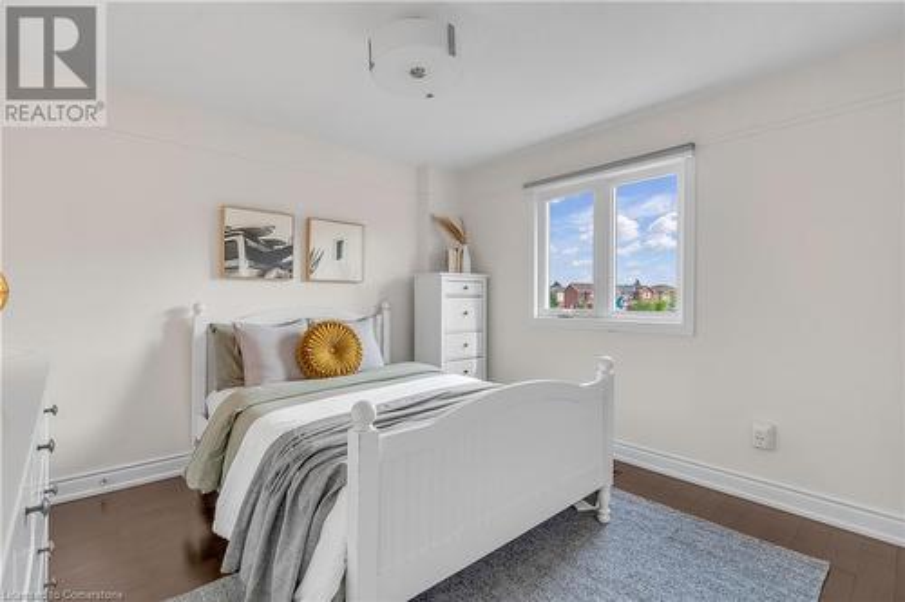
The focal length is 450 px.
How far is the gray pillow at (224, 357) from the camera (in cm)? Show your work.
Edge pixels: (221, 323), (230, 387)
Real size ≈ 38.2 cm
Size in pixels = √((230 - 221)² + (387 - 323)²) = 65 px
Depth = focal length × real size / size in pixels = 450 × 38.2 / 65 = 264.5 cm
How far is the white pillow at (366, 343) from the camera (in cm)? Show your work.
Edge pixels: (360, 318), (373, 369)
Real size ≈ 35.9 cm
Size in pixels = √((373 - 360)² + (369 - 318)²) = 53 px
Depth = focal length × real size / size in pixels = 450 × 35.9 / 53 = 304.8 cm
